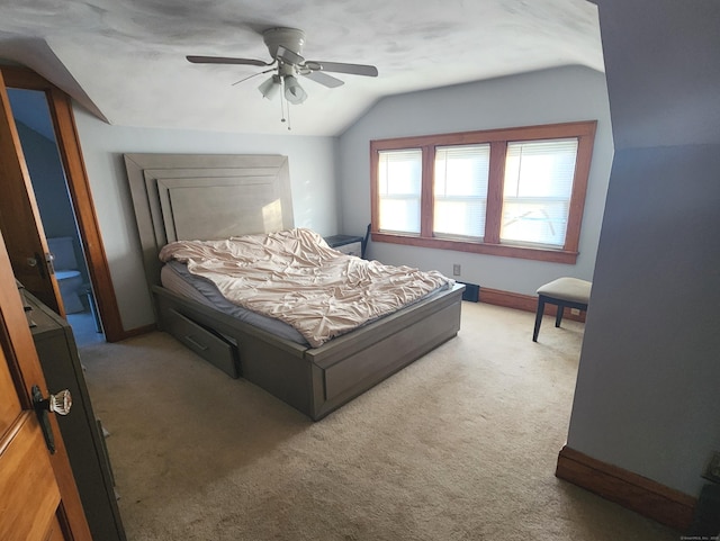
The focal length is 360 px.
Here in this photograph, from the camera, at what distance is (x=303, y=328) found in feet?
6.95

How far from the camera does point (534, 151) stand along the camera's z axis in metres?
3.44

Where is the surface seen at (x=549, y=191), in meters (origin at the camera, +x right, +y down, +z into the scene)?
(1.80, -0.75, 3.43)

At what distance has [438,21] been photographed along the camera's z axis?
212cm

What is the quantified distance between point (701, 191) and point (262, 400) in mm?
2396

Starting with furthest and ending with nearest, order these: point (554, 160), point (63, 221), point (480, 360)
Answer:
1. point (63, 221)
2. point (554, 160)
3. point (480, 360)

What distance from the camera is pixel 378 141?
445 cm

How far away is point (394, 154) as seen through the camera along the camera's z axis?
174 inches

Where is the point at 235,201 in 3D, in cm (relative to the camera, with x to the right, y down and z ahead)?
(-132, -73, 384)

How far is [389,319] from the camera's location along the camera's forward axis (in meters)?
2.44

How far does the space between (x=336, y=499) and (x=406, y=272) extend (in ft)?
6.12

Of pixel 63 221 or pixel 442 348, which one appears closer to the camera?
pixel 442 348

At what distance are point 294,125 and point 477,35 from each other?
233 cm

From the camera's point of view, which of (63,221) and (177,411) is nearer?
(177,411)

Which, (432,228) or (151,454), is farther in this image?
(432,228)

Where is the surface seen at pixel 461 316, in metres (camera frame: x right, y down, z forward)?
(1.02, 0.46, 3.63)

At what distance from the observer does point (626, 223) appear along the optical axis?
1386mm

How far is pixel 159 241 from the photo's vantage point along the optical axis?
3.41m

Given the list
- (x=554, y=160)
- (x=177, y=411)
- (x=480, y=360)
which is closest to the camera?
(x=177, y=411)

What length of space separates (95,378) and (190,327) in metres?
0.72

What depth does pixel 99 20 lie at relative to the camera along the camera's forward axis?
192 cm

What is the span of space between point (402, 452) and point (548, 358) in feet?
5.15

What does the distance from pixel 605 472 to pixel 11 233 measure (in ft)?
10.1
